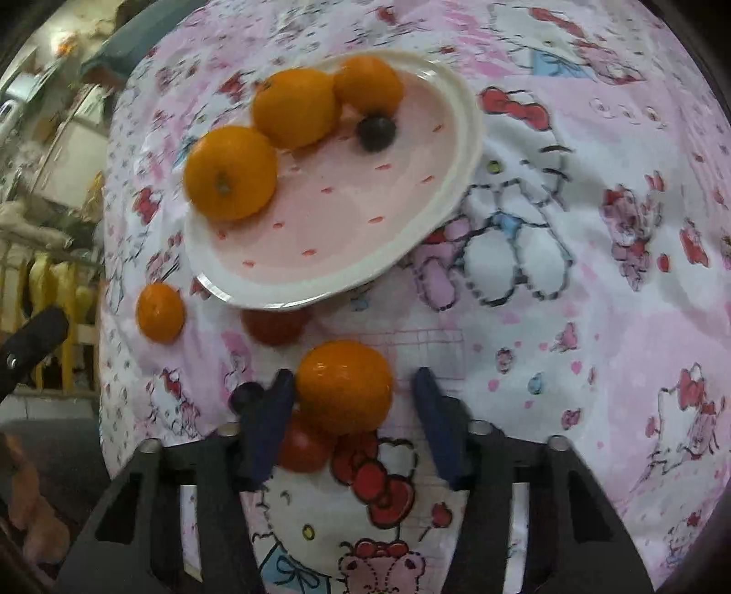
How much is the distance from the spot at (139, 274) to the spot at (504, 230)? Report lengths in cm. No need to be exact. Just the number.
28
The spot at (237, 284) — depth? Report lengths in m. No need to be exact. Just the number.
0.14
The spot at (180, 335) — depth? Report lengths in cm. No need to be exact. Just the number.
18
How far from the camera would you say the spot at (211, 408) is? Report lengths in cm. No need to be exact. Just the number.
16
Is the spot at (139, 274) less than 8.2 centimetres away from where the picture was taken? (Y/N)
N
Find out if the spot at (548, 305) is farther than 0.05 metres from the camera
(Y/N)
Y
